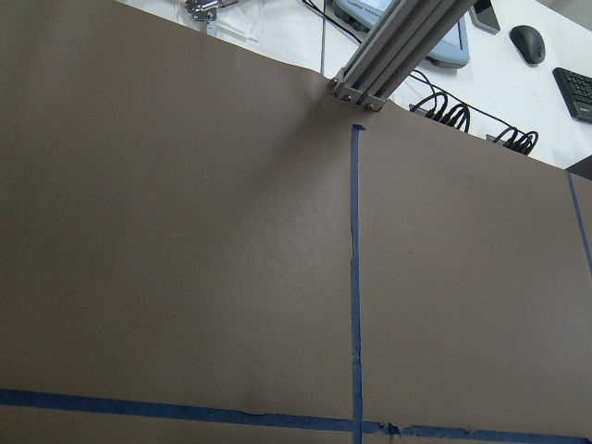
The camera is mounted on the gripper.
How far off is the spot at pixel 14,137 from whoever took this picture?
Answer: I'd estimate 36.7cm.
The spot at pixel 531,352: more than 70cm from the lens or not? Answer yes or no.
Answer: no
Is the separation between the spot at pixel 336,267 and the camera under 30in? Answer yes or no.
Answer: yes
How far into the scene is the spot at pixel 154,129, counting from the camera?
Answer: 42.5cm or so.
